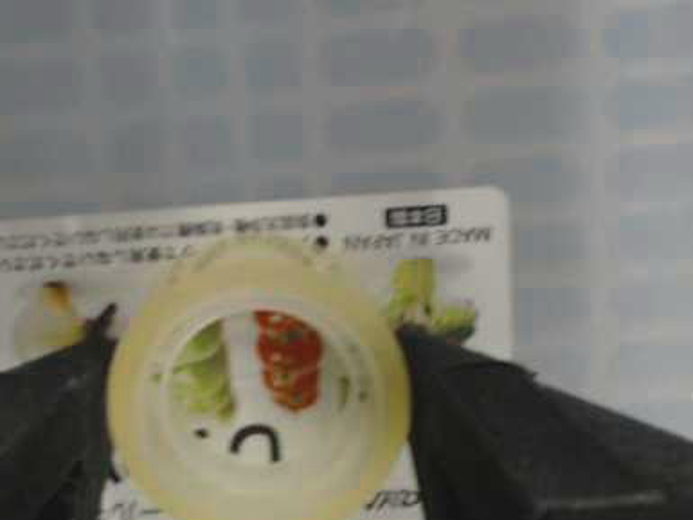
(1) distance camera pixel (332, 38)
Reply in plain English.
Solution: Roughly 160 millimetres from the viewpoint.
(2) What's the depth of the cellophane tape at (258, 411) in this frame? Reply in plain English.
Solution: About 170 millimetres from the camera.
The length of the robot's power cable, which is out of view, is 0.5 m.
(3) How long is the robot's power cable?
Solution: 0.5 m
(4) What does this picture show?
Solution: A gripper holds a yellowish, see-through roll that looks like tape above a white card printed with vegetables and Japanese text, on a pale grid-patterned surface.
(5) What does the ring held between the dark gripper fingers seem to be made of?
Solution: Translucent yellowish plastic
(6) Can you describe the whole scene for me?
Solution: Two dark gripper fingers hold a translucent, yellowish ring that looks like a roll of clear tape. Behind it is a white printed card or package with Japanese text and pictures of vegetables, appearing upside down. The background is a pale bluish-grey surface with a grid-like pattern.
